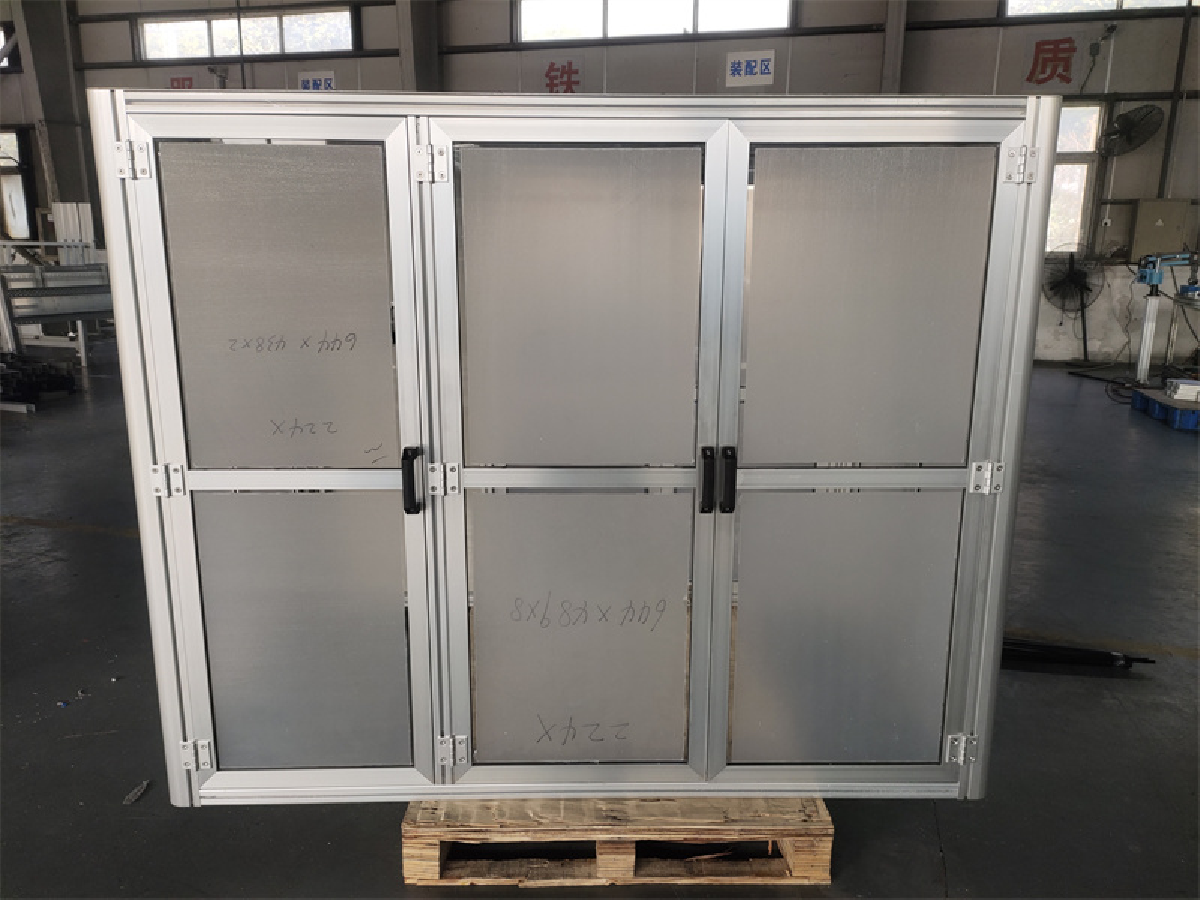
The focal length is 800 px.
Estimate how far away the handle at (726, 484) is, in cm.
168.4
